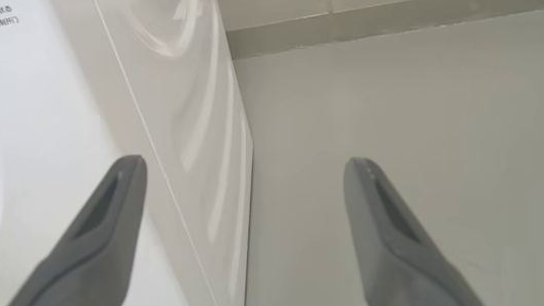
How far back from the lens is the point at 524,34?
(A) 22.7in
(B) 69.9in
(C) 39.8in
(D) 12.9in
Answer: C
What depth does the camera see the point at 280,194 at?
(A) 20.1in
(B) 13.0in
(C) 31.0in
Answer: C
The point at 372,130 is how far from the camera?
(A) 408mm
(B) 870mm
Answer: B
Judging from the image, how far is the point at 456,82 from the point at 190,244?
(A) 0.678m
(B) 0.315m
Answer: A
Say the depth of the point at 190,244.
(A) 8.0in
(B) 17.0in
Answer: B
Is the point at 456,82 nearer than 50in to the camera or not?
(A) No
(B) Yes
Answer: B
